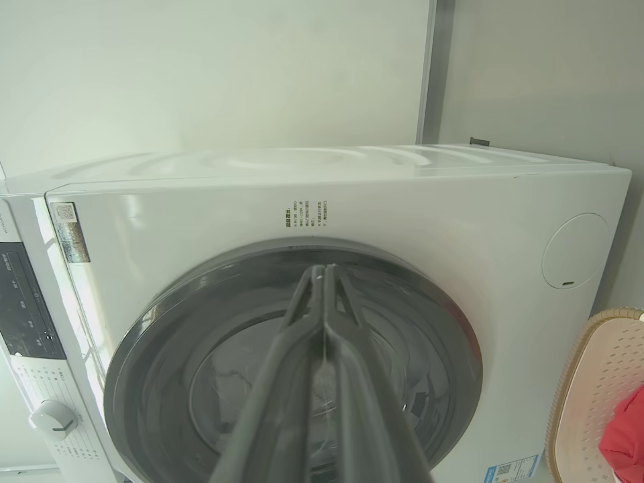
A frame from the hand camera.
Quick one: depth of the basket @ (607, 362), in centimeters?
Maybe 36.6 centimeters.

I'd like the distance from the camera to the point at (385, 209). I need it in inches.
The depth is 15.5 inches.

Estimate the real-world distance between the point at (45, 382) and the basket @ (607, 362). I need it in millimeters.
About 760 millimeters apart.

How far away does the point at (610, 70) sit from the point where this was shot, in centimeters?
Estimated at 46.0 centimeters.

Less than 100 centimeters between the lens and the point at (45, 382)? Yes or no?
yes

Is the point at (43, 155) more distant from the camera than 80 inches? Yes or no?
no

